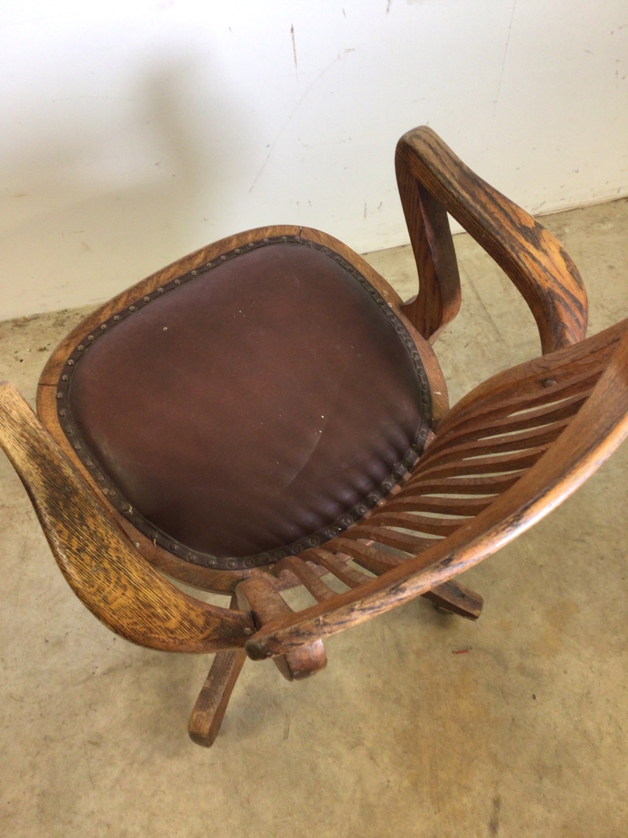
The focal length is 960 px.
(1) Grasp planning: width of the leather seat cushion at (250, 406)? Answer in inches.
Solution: Around 16 inches
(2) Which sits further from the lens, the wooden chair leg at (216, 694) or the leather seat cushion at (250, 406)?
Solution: The wooden chair leg
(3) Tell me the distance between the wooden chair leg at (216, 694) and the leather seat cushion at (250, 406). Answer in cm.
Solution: Around 43 centimetres
